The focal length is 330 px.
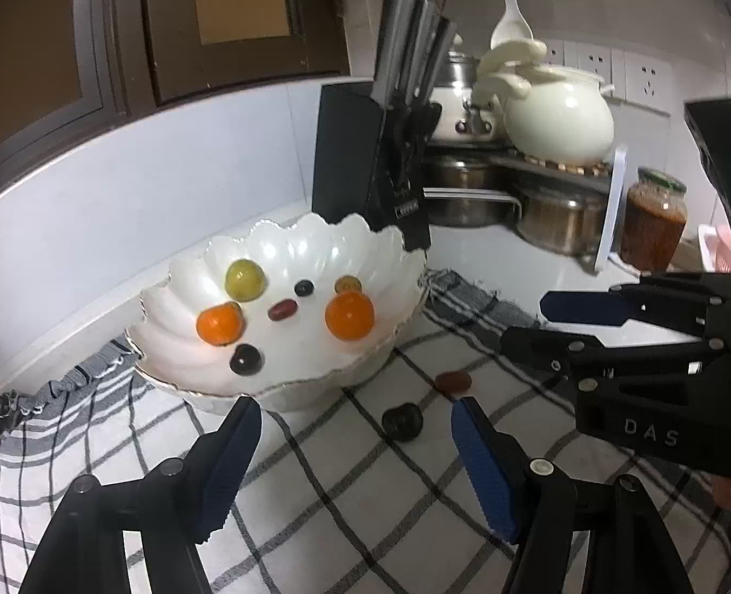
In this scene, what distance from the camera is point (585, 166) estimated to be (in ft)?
1.092

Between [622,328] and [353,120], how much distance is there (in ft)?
1.228

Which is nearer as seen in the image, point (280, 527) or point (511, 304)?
point (280, 527)

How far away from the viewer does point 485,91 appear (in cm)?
33.4

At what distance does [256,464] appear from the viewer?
0.210m

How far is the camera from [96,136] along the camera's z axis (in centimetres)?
29.5

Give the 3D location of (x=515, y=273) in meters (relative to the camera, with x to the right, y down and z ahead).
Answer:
(0.189, -0.032, 0.389)

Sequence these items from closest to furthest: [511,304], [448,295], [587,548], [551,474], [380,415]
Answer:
1. [551,474]
2. [587,548]
3. [380,415]
4. [511,304]
5. [448,295]

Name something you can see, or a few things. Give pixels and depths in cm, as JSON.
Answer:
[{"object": "bowl", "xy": [279, 390], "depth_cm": 17.9}, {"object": "dark fruit", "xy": [401, 422], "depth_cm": 21.2}]

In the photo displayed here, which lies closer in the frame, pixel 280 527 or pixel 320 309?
pixel 280 527

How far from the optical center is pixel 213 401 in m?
0.186

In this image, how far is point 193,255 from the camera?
40.5 cm

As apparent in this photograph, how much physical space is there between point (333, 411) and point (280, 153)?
0.376 m

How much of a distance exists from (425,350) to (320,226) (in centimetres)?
20.4

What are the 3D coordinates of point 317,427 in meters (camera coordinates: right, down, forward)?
(-0.035, 0.098, 0.235)

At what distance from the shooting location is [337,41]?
484 mm

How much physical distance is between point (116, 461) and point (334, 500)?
0.652ft

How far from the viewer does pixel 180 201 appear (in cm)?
37.0
